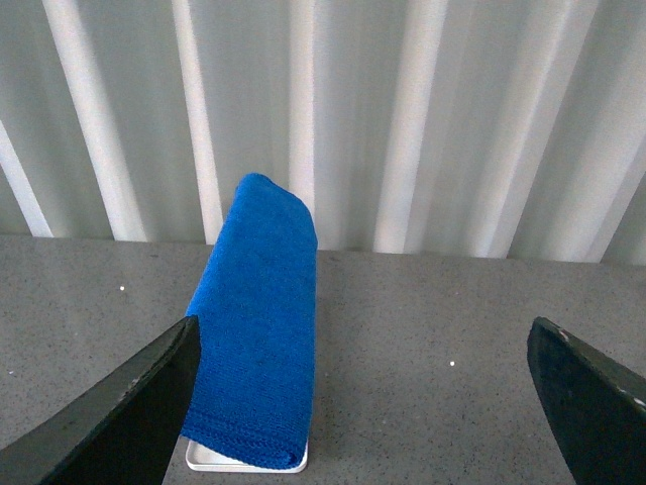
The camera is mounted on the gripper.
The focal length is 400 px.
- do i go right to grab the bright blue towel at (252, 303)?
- no
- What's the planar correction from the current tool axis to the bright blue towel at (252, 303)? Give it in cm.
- The gripper should go 6.4 cm left and 13.0 cm down.
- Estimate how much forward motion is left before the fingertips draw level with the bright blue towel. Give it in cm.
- I'd say 18.0 cm.
